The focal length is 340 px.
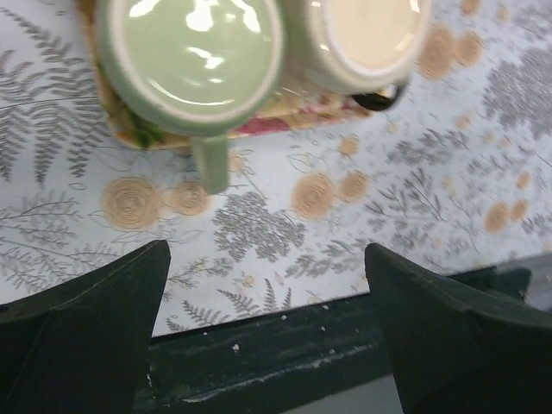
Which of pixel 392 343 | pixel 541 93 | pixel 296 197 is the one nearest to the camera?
pixel 392 343

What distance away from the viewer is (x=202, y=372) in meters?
0.303

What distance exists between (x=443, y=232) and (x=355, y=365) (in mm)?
179

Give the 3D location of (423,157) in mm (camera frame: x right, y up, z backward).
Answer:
(153, 52, -334)

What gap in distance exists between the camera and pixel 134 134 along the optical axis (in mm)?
219

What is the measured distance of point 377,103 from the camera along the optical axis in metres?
0.249

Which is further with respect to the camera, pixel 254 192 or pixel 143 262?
pixel 254 192

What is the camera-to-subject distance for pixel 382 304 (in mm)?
125

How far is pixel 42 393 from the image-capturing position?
0.070 metres

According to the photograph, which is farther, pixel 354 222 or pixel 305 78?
pixel 354 222

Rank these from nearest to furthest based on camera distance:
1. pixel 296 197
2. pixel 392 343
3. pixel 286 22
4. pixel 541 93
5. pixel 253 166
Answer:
pixel 392 343
pixel 286 22
pixel 253 166
pixel 296 197
pixel 541 93

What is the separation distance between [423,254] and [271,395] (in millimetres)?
222

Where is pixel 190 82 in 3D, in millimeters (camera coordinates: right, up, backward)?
(-34, 55, -145)

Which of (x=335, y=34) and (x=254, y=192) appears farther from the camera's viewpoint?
(x=254, y=192)

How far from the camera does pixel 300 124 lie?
0.255 m

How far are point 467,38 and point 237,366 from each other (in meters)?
0.377

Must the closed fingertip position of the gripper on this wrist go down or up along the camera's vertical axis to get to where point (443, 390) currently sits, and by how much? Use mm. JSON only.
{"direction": "down", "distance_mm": 26}

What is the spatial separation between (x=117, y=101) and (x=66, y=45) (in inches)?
1.62

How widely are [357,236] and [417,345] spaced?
23.7 centimetres

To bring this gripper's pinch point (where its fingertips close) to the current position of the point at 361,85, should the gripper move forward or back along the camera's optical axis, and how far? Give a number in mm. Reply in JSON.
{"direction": "forward", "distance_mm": 36}

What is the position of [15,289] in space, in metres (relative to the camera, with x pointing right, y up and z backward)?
(-0.171, -0.053, -0.226)

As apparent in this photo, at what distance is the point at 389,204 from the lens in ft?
1.093

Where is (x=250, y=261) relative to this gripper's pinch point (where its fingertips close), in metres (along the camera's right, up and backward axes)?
(-0.015, -0.026, -0.141)

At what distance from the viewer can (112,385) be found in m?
0.097

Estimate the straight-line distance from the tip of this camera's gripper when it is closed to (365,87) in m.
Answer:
0.109

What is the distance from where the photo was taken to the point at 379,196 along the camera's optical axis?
1.068 feet

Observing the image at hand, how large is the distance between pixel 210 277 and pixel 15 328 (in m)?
0.222
